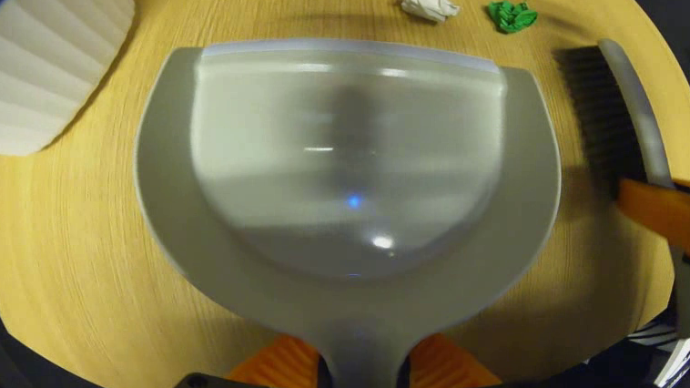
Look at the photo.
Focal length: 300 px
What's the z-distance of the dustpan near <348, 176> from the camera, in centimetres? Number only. 14.8
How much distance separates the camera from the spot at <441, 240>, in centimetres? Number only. 14.5
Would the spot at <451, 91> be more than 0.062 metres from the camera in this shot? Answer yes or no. yes
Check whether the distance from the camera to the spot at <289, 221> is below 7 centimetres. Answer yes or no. no
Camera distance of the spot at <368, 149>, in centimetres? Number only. 14.9
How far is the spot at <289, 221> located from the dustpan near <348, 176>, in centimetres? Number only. 4.0
